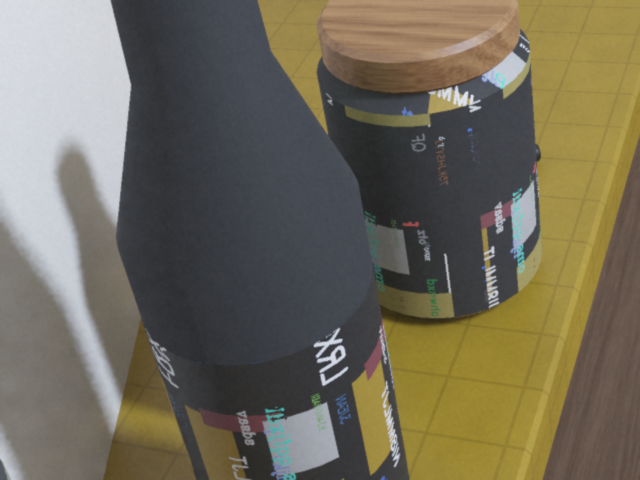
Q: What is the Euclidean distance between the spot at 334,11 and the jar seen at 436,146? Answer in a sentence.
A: The real-world distance between the spot at 334,11 and the jar seen at 436,146 is approximately 0.061 meters.
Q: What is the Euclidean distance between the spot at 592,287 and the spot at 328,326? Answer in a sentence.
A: The real-world distance between the spot at 592,287 and the spot at 328,326 is approximately 0.229 meters.
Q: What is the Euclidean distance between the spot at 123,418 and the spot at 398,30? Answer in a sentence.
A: The real-world distance between the spot at 123,418 and the spot at 398,30 is approximately 0.172 meters.
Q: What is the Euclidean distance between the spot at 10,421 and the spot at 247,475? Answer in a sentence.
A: The real-world distance between the spot at 10,421 and the spot at 247,475 is approximately 0.079 meters.
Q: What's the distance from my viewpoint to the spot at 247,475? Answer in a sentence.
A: The distance between the lens and the spot at 247,475 is 0.302 meters.
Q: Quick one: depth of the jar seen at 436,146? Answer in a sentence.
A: The z-distance from the camera to the jar seen at 436,146 is 0.393 meters.
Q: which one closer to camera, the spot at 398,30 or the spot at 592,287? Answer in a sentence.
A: Comparing the spot at 398,30 with the spot at 592,287, the nearer to the camera is the spot at 398,30.
